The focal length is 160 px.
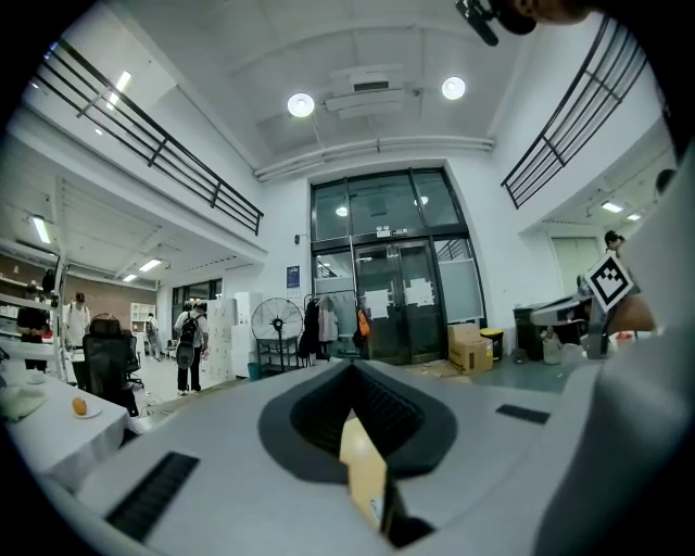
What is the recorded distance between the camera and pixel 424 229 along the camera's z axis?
3076mm

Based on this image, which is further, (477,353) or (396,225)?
(396,225)

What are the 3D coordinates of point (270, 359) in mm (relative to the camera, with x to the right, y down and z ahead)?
(-1513, 1585, 2864)

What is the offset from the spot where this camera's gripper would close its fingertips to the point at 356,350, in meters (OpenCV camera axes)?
(0.163, 1.289, 2.853)

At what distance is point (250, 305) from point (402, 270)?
119.05 inches

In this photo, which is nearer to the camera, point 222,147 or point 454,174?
point 222,147

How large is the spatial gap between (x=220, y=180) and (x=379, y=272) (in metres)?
3.512

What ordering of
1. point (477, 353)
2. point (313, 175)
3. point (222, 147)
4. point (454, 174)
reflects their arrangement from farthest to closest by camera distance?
1. point (313, 175)
2. point (454, 174)
3. point (222, 147)
4. point (477, 353)

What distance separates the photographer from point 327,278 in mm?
3335

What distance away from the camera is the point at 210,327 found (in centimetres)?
278.8

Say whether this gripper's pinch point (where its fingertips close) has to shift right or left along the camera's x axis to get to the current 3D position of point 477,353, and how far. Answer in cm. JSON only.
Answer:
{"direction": "right", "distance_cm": 184.7}

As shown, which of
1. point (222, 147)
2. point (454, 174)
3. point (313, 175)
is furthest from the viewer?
point (313, 175)

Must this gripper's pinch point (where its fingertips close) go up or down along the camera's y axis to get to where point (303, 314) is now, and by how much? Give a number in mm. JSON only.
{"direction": "down", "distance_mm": 591}

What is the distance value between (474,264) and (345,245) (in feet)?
8.765

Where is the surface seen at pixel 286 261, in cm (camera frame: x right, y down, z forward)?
(-126.4, -38.3, 322.4)

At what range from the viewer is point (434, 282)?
2.920 metres

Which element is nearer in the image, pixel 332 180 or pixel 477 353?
pixel 477 353

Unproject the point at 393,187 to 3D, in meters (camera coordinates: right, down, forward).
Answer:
(1.074, -2.170, 3.458)

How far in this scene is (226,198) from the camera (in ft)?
8.255

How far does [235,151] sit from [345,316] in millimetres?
4369

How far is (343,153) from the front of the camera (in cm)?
324.8

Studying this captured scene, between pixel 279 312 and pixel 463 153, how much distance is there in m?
5.342

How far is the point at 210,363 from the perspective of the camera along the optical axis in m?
2.635

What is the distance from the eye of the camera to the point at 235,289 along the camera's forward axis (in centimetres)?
333.8

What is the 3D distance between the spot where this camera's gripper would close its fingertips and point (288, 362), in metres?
3.170

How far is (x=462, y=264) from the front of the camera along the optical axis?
2.890m

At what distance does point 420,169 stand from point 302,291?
397.3 centimetres
